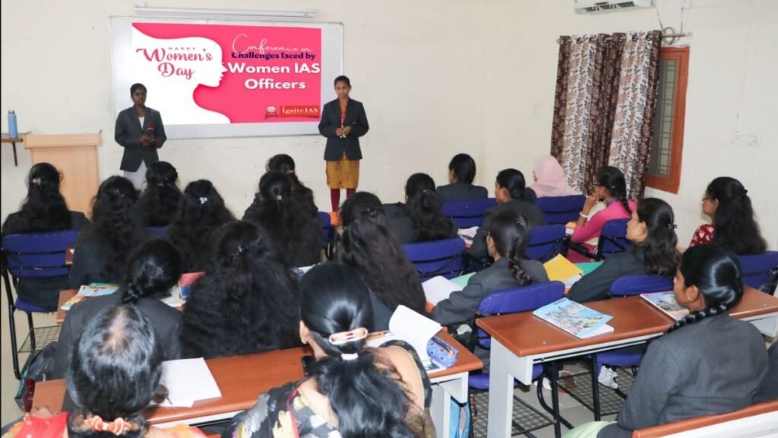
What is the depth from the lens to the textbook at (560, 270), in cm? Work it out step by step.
Edge pixels: (548, 260), (574, 283)
Real size across the view: about 18.1 cm
Size in pixels = sqrt((574 - 548)^2 + (283 - 260)^2) = 35 px
Focal length: about 680 px
Distance from the camera = focal length * real size / size in pixels = 680 * 18.1 / 35 = 351.7 cm
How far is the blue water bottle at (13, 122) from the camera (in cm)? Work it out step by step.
Edge pixels: (11, 110), (13, 138)
Real size across the view: about 26.3 cm
Size in pixels = sqrt((13 - 11)^2 + (138 - 110)^2) = 28 px
Distance from the camera = focal length * real size / size in pixels = 680 * 26.3 / 28 = 638.7 cm
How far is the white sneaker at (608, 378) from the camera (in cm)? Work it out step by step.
Edge pixels: (608, 367), (608, 387)
Real size across the view: about 11.4 cm
Size in pixels = 387 - 367 = 20 px
Distance from the camera = focal length * real size / size in pixels = 680 * 11.4 / 20 = 387.6 cm
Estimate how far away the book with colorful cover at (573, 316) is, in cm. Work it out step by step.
Edge pixels: (542, 306), (608, 332)
Real size across the view: about 29.2 cm
Size in pixels = sqrt((608 - 542)^2 + (332 - 306)^2) = 71 px
Distance from the camera = focal length * real size / size in pixels = 680 * 29.2 / 71 = 279.7 cm
